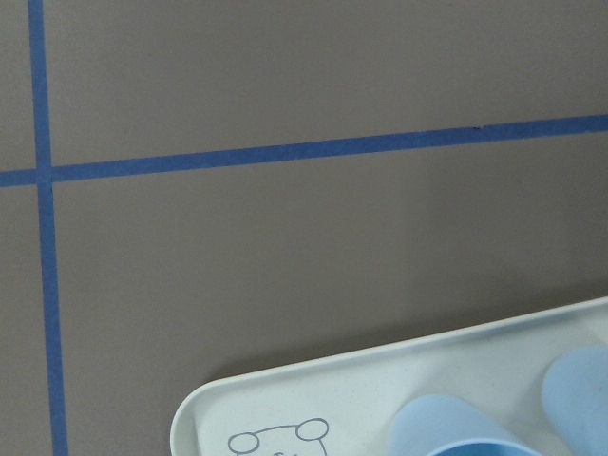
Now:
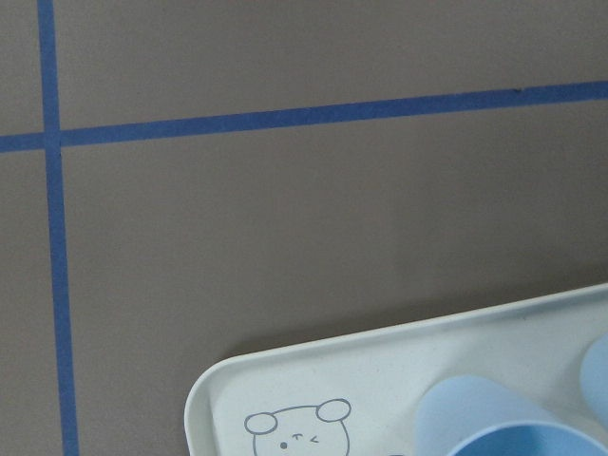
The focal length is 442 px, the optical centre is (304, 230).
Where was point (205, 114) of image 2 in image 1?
[189, 151]
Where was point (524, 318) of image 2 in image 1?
[488, 339]
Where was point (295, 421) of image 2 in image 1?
[276, 440]
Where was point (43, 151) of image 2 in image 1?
[35, 186]
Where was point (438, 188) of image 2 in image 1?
[406, 219]
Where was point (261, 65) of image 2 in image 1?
[241, 105]
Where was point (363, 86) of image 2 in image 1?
[335, 125]
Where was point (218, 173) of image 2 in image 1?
[201, 206]
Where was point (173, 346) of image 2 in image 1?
[159, 370]
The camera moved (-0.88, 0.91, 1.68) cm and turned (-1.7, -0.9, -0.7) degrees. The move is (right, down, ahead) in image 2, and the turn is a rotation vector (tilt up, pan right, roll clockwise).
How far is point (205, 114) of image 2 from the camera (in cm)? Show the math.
Same point in image 1: (189, 151)
Lens distortion: small
With the camera's turn undone = (189, 151) rotated by (1.7, 0.9, 0.7) degrees = (197, 136)
Shift in y = 136 − 114 = 22 px
Pixels from centre = 136 − 230 = -94 px
Depth = (focal length × move down − pixels from centre × move ahead) ÷ shift = (442 × 0.91 − (-94) × 1.68) ÷ 22 = (402.22 − (-157.92)) ÷ 22 = 560.14 ÷ 22 = 25.5 cm
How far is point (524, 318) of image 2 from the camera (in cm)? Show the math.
Same point in image 1: (488, 339)
Lens distortion: small
With the camera's turn undone = (488, 339) rotated by (1.7, 0.9, 0.7) degrees = (494, 328)
Shift in x = 494 − 524 = -30 px
Pixels from centre = 494 − 304 = 190 px
Depth = (focal length × move right − pixels from centre × move ahead) ÷ shift = (442 × (-0.88) − 190 × 1.68) ÷ (-30) = (-388.96 − 319.2) ÷ (-30) = -708.16 ÷ (-30) = 23.6 cm
